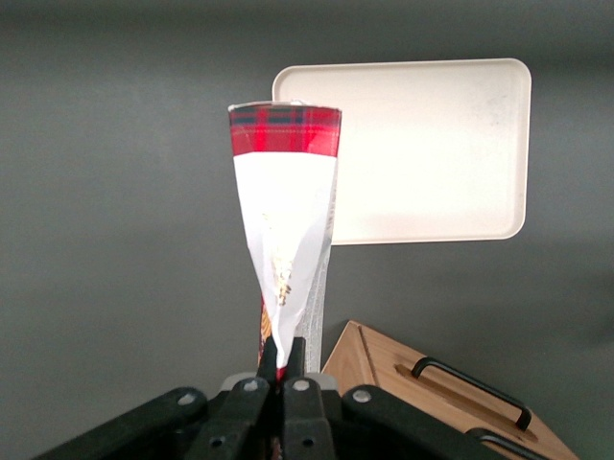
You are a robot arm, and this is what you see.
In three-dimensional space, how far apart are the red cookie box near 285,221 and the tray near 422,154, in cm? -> Close to 47.6 centimetres.
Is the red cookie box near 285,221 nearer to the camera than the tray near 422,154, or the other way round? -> The red cookie box is closest.
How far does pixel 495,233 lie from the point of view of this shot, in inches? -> Estimated at 22.7 inches.
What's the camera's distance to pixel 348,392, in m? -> It's 0.112 metres away.
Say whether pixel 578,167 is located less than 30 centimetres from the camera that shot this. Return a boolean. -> False
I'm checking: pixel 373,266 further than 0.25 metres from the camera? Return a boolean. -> True
